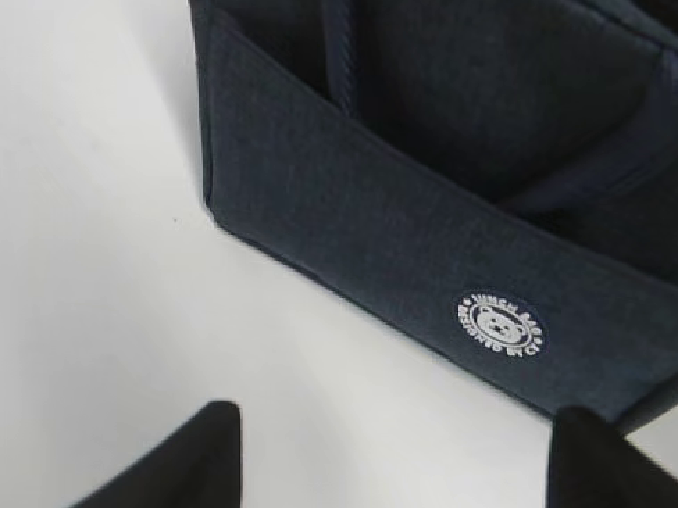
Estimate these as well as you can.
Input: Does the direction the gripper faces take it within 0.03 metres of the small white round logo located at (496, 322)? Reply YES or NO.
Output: NO
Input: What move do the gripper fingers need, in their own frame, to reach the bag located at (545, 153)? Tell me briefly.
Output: 0.05 metres right, 0.03 metres up and 0.10 metres forward.
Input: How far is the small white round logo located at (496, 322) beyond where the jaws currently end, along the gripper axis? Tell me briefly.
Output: Around 0.14 metres forward.
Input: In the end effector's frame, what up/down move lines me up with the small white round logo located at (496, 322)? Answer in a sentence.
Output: The gripper should go 0.04 metres down.
